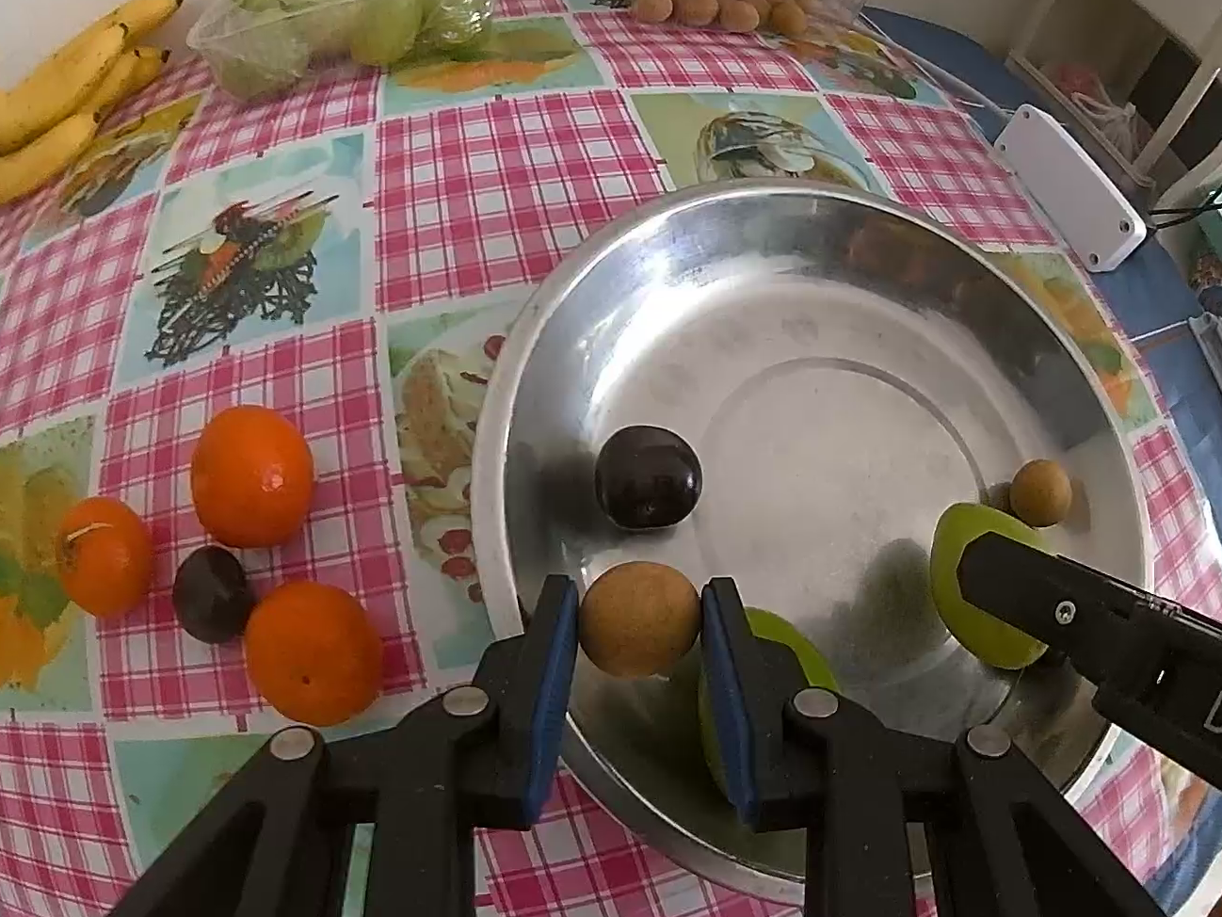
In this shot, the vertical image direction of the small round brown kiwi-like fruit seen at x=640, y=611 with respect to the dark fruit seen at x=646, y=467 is down.
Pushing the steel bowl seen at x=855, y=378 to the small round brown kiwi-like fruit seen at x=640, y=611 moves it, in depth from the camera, closer
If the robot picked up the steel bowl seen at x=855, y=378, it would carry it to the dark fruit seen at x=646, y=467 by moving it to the left in the frame.
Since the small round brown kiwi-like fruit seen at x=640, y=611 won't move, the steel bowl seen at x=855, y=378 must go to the left in the image to meet it.
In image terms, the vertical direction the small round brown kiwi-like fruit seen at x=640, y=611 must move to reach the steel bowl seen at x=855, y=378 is up.
